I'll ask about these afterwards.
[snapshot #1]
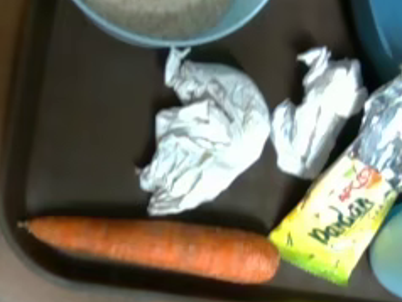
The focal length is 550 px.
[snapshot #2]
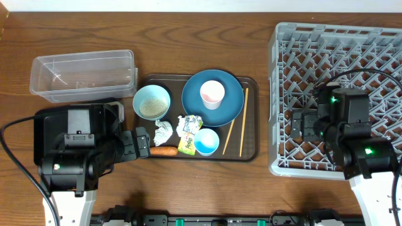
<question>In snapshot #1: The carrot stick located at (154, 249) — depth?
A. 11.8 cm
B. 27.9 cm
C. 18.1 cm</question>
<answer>B.</answer>
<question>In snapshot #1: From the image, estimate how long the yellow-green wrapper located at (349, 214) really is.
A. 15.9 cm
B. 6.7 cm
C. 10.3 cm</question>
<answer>B.</answer>
